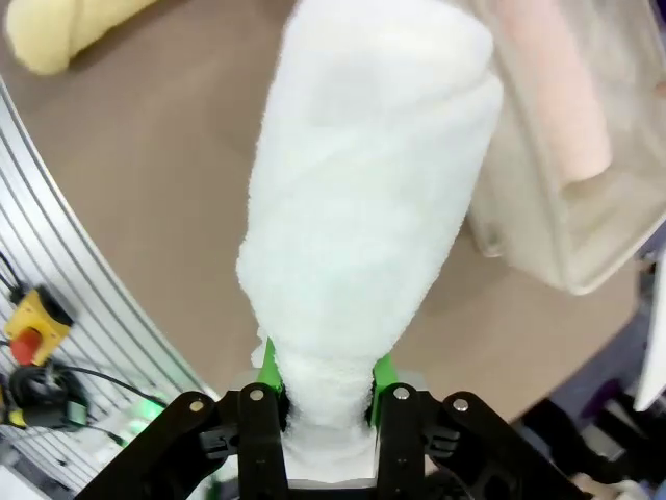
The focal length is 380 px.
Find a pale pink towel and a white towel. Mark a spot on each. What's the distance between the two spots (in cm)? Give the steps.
Pale pink towel: pixel (552, 94), depth ≈ 27.0 cm
White towel: pixel (364, 208), depth ≈ 10.2 cm
Difference in the image plane ≈ 22.4 cm
Depth difference = 27.0 - 10.2 = 16.8 cm
Straight-line distance = sqrt(difference in the image plane^2 + depth difference^2) = sqrt(22.4^2 + 16.8^2) = 28.0 cm
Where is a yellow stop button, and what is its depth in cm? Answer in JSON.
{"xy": [31, 328], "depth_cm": 37.1}
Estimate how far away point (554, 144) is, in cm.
30.2
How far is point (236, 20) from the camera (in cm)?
25.5
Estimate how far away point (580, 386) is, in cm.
199.3
